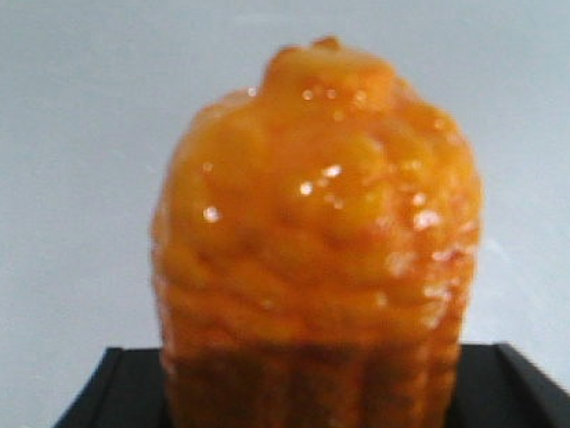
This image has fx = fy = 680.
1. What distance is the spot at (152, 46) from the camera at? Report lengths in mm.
167
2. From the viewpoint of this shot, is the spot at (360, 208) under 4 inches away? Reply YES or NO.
YES.
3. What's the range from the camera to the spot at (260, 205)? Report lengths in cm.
7.8
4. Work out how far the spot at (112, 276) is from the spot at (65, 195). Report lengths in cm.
2.4
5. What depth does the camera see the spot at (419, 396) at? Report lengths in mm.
89
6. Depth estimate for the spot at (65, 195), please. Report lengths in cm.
17.7
